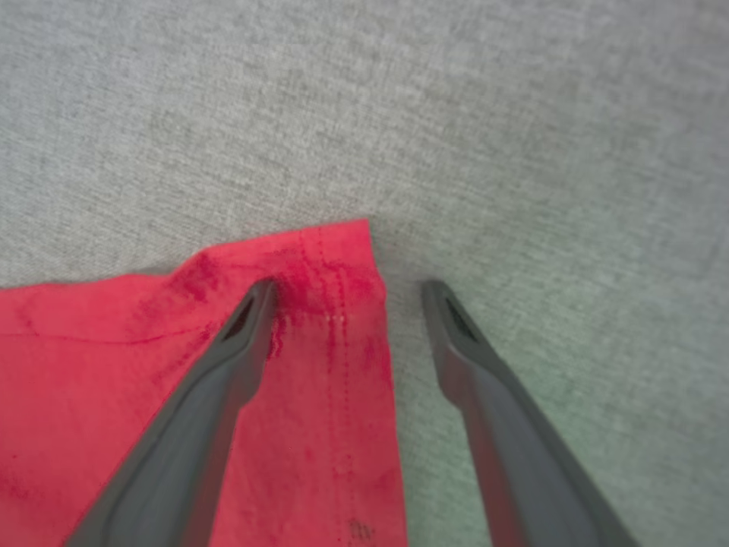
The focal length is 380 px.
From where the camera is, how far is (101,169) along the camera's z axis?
96mm

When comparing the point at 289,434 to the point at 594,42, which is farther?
the point at 289,434

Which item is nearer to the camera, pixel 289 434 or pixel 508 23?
pixel 508 23

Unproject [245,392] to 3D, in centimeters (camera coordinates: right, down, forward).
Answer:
(-2.6, 2.6, 7.9)

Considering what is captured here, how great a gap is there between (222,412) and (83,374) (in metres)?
0.071

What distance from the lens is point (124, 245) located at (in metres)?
0.099

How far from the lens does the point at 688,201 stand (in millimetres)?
86

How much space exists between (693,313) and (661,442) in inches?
1.35

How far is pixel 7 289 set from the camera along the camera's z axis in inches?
4.20

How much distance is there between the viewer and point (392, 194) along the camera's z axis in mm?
90

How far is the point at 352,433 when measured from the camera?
10.1 cm

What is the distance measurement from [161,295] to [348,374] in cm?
5.5

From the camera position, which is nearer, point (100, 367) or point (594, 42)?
point (594, 42)

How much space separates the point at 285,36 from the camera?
88mm

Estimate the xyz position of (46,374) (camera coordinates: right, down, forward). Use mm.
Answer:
(-101, 32, 109)

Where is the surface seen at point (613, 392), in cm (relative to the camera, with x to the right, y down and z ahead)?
(6.2, 3.0, 9.4)

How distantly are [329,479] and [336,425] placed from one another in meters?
0.018

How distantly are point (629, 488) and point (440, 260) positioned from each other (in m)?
0.079

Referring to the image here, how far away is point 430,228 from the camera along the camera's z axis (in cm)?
9.1

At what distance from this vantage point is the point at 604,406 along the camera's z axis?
95 mm

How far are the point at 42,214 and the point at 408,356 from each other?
0.113 metres
